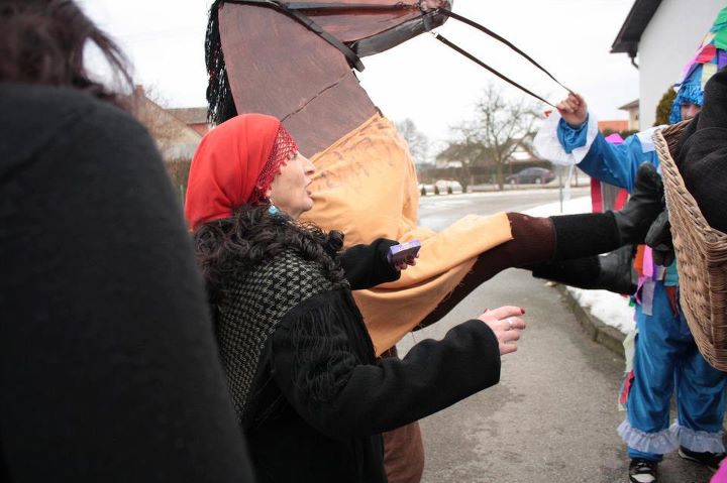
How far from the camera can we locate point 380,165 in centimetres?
202

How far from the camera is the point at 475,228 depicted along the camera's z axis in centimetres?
181

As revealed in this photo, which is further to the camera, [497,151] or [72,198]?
[497,151]

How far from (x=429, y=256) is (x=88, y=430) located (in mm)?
1494

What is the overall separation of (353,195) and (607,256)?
1149 mm

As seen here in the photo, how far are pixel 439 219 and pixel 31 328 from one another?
17586 millimetres

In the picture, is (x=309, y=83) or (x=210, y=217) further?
(x=309, y=83)

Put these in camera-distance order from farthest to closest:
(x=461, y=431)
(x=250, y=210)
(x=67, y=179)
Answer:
(x=461, y=431) → (x=250, y=210) → (x=67, y=179)

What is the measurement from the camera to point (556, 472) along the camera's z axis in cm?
303

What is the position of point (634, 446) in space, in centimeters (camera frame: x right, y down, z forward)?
(139, 105, 288)

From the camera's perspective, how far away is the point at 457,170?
47.9m

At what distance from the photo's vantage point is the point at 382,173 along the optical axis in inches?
78.8

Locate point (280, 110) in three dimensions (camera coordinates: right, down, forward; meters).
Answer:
(-0.33, -0.52, 2.22)

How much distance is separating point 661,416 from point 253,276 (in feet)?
8.30

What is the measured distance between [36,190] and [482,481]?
10.1 feet

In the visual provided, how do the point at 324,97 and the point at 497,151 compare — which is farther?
the point at 497,151

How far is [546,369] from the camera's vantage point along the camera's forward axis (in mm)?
4543

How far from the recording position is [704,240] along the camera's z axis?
4.06ft

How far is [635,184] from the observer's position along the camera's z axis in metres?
2.01

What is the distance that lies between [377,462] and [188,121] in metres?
2.63

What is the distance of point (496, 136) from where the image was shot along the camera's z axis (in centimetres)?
4097

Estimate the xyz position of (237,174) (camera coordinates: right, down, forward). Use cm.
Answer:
(-32, -17, 145)

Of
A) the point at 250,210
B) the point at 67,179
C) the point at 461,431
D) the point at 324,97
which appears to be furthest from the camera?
the point at 461,431
